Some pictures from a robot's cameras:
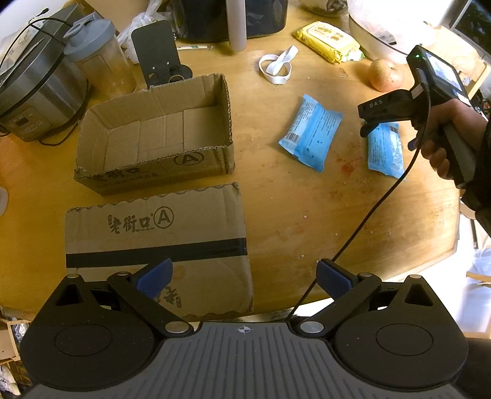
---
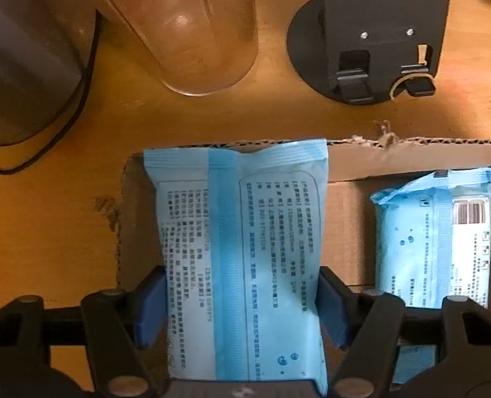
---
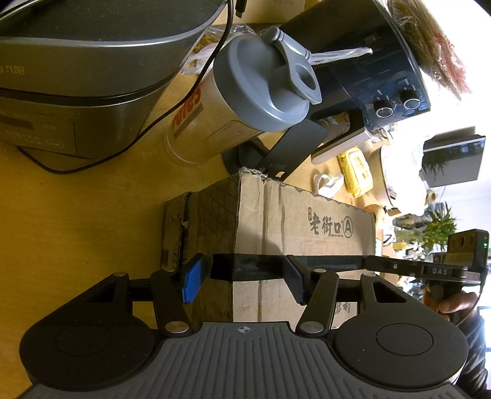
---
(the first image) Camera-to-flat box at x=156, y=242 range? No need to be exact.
It's about 0.22 m away.

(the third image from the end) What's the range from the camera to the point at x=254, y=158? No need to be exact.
About 0.34 m from the camera.

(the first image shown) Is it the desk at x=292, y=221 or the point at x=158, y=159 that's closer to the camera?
The point at x=158, y=159, I think.

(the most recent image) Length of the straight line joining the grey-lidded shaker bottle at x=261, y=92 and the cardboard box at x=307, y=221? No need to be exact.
Roughly 0.11 m in a straight line.

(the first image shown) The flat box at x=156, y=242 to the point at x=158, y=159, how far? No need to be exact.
That's roughly 0.10 m.

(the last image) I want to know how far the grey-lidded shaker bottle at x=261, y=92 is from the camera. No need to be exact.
About 0.14 m from the camera.

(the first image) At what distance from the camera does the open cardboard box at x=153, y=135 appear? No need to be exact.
0.35 m.

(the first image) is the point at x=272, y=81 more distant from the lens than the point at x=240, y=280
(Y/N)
Y

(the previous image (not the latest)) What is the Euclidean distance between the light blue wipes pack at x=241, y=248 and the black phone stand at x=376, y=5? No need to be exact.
Straight line: 0.13 m.

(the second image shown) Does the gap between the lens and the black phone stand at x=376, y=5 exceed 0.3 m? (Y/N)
N

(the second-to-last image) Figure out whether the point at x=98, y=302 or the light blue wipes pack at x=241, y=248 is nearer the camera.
The closer one is the point at x=98, y=302.

